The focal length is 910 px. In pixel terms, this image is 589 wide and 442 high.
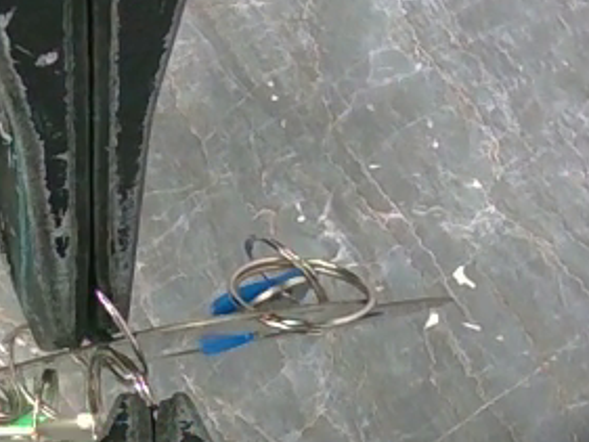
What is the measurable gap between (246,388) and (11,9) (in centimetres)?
28.7

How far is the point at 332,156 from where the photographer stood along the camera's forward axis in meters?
0.425

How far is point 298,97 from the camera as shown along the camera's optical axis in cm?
43.3

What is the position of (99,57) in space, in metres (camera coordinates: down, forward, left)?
(-0.021, 0.117, 0.025)

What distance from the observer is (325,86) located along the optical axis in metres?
0.438

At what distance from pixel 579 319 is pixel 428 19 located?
6.29 inches

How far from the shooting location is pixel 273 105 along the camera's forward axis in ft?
1.408

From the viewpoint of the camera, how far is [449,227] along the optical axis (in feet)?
1.386

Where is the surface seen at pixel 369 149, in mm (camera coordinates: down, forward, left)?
(-32, 430, -33)

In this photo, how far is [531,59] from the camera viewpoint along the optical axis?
465 millimetres

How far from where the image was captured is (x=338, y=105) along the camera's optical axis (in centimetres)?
43.5

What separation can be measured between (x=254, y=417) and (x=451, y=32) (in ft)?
0.700

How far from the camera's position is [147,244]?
15.46 inches

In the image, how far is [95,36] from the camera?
4.55 inches

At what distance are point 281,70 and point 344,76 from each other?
30mm

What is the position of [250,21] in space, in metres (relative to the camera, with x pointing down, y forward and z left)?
(-0.094, 0.444, 0.023)
